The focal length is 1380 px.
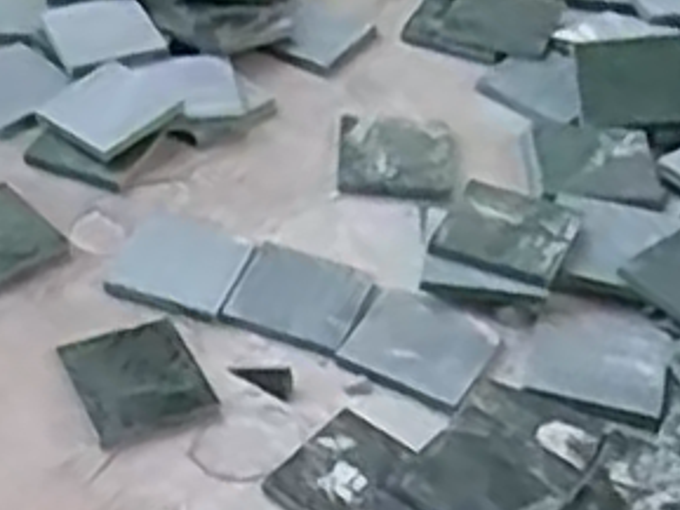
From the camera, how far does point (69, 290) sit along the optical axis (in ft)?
1.789

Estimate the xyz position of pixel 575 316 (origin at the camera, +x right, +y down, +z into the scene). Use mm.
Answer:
(88, 24, 562)

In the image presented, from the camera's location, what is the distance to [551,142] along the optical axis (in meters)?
0.631

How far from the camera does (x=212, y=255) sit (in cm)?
57.1

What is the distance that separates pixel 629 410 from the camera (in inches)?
20.90

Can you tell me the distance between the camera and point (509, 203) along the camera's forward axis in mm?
592

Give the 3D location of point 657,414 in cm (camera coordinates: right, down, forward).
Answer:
(11.1, 5.9, 53.0)

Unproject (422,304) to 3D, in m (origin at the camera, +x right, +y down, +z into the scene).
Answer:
(0.031, 0.020, 0.560)

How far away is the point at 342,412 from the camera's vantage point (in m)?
0.518

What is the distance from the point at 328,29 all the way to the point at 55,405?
0.844ft

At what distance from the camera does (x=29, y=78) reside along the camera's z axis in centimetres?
62.8

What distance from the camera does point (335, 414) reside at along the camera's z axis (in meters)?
0.519

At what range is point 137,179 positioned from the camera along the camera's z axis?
0.597 metres
